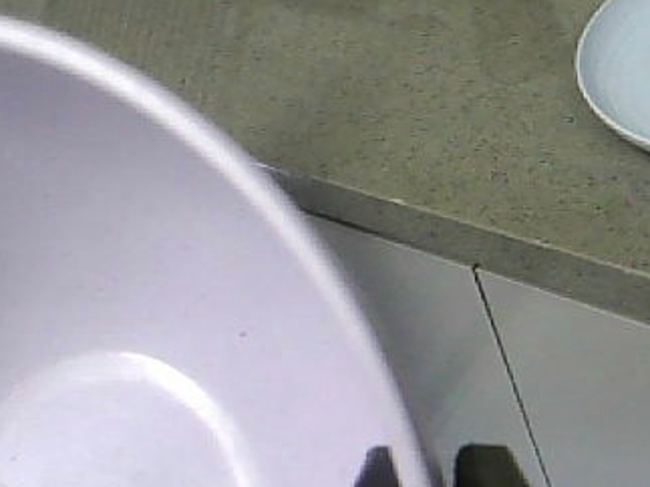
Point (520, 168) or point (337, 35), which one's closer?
point (520, 168)
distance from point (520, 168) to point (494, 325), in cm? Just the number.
13.1
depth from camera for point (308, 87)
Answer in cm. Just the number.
76.5
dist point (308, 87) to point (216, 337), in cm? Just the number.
62.8
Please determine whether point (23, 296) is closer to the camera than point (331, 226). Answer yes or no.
yes
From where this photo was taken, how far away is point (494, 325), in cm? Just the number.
69.6
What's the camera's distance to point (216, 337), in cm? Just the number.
15.1
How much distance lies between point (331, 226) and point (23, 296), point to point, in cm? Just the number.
56.9
